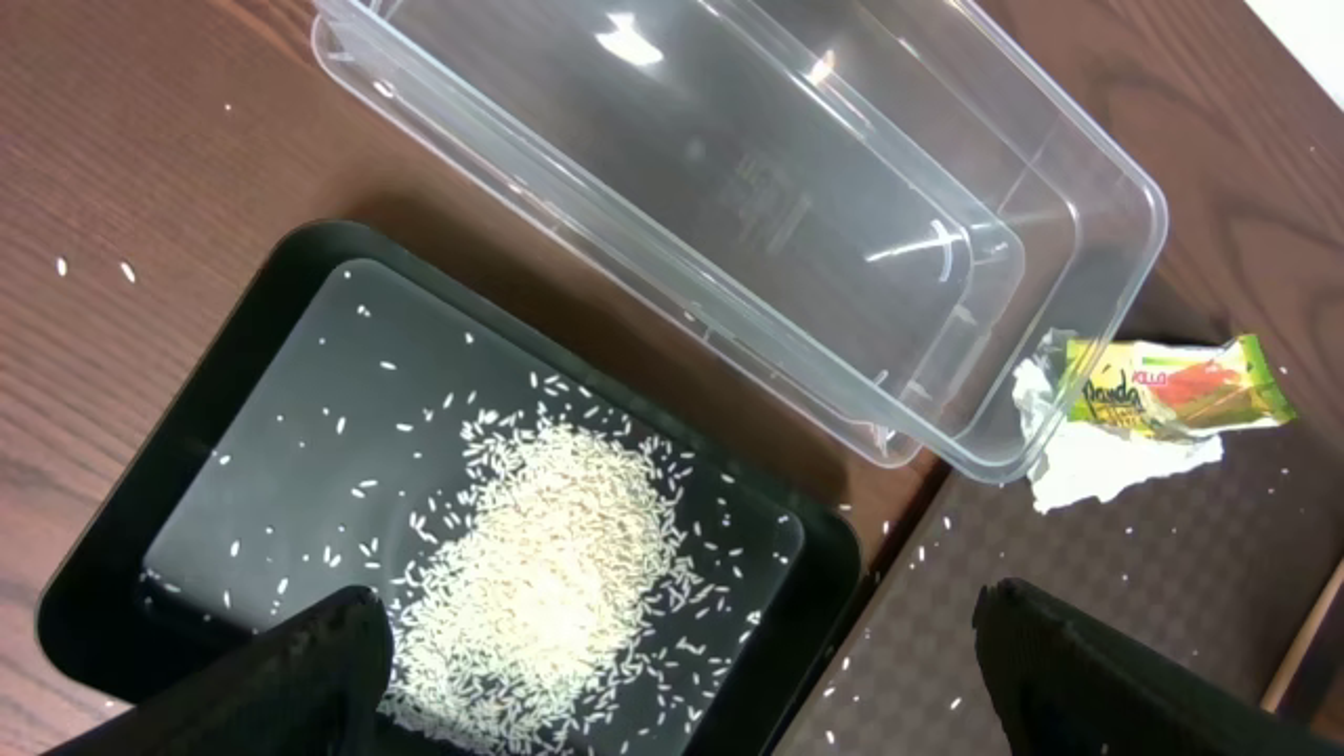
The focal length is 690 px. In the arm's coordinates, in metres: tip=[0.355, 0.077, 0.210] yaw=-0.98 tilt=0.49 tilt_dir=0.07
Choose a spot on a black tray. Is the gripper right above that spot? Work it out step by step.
Black tray: pixel (347, 305)
Going straight down, the gripper lands at: (549, 439)
Error right in the picture ≈ -0.082 m
Error up in the picture ≈ 0.056 m
Picture right, in the arm's axes = (cos(yaw), sin(yaw)) = (cos(-0.98), sin(-0.98)) = (0.557, -0.830)
Picture up, in the arm's axes = (-sin(yaw), cos(yaw)) = (0.830, 0.557)
Move = error right × picture right + error up × picture up = -0.082 × (0.557, -0.830) + 0.056 × (0.830, 0.557) = (0.001, 0.099) m
New position = tip + move = (0.355, 0.077) + (0.001, 0.099) = (0.356, 0.176) m
Length of the move = √(0.001² + 0.099²) = 0.099 m
Lined up (within 0.02 m)? 0.099 ≥ 0.02, so no
